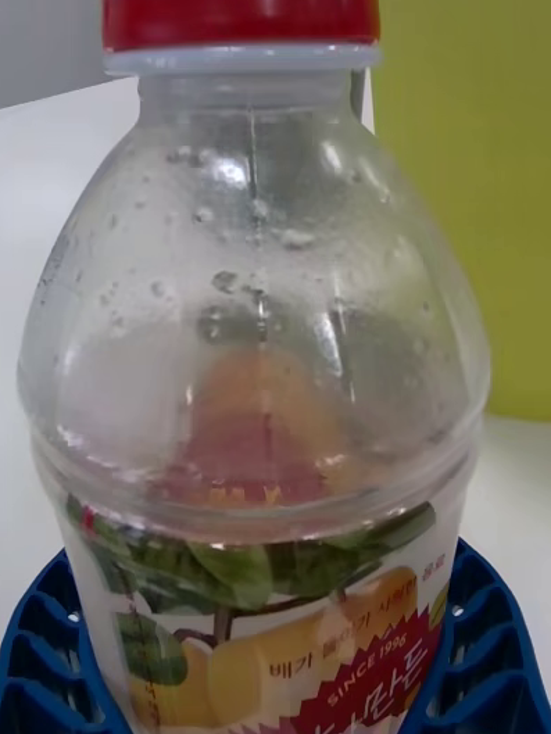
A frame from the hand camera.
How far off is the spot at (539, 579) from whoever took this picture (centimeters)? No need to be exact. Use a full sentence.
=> The camera is separated from the spot at (539, 579) by 21 cm.
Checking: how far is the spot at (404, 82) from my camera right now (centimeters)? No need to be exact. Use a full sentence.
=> Looking through the camera, the spot at (404, 82) is about 20 cm away.
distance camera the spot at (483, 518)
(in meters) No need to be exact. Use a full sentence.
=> The spot at (483, 518) lies at roughly 0.23 m from the camera.
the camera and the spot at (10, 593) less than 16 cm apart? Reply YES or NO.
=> NO
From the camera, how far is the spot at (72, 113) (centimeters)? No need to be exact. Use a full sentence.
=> The distance from the camera to the spot at (72, 113) is 87 cm.
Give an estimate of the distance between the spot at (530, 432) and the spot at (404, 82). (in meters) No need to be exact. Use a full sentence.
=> The vector from the spot at (530, 432) to the spot at (404, 82) has a length of 0.17 m.
